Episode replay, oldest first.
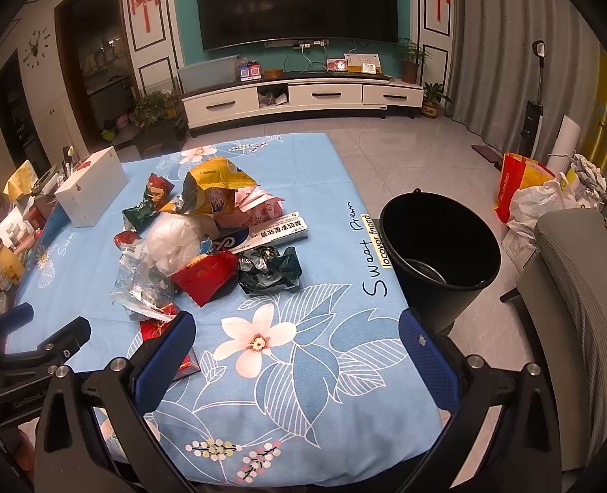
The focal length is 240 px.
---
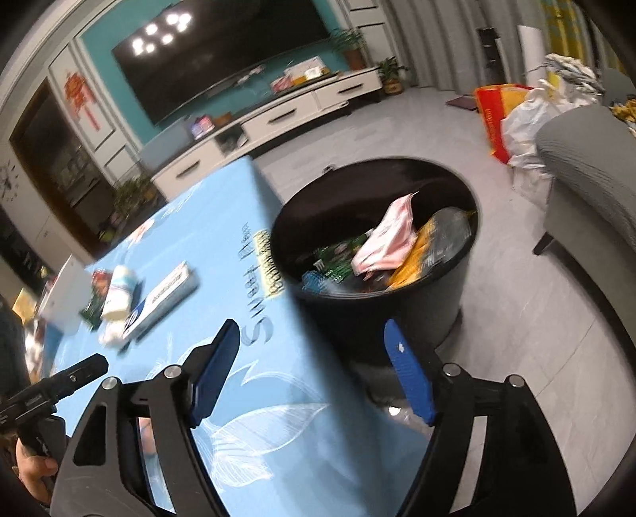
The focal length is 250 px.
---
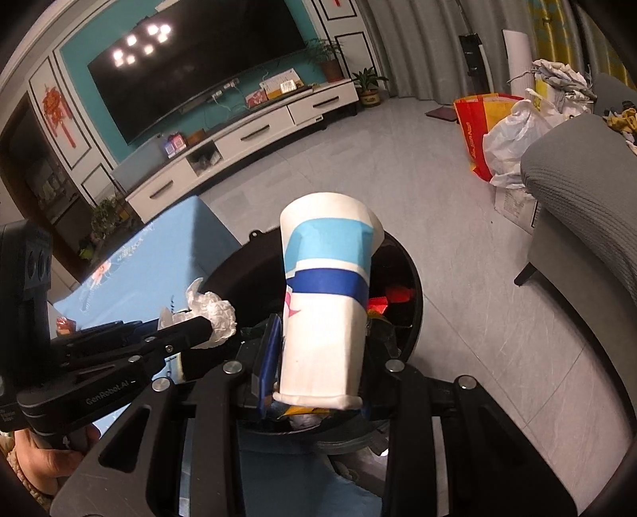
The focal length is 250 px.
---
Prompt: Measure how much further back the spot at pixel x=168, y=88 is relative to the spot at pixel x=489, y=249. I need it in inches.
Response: Approx. 26.7 inches.

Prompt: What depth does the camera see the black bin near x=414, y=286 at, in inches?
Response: Approx. 6.4 inches.

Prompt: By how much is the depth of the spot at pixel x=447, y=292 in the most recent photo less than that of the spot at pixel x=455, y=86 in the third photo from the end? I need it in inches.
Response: 46.0 inches.

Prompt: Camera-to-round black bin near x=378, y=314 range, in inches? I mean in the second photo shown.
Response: Approx. 7.1 inches.

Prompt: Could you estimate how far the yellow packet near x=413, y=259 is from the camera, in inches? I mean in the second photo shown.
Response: Approx. 8.2 inches.

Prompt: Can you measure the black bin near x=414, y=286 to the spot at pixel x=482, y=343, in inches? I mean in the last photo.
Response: Approx. 18.6 inches.

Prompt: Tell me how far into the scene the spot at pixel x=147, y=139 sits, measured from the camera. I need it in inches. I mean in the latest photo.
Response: Approx. 58.1 inches.

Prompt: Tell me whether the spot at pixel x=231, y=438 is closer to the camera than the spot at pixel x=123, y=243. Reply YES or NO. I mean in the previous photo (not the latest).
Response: YES.

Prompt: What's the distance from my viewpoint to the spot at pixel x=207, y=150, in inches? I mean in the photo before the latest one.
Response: Approx. 62.3 inches.

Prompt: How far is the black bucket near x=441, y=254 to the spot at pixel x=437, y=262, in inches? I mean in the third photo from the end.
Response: Approx. 0.7 inches.

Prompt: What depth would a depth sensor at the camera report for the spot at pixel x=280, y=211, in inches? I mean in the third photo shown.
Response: Approx. 44.7 inches.

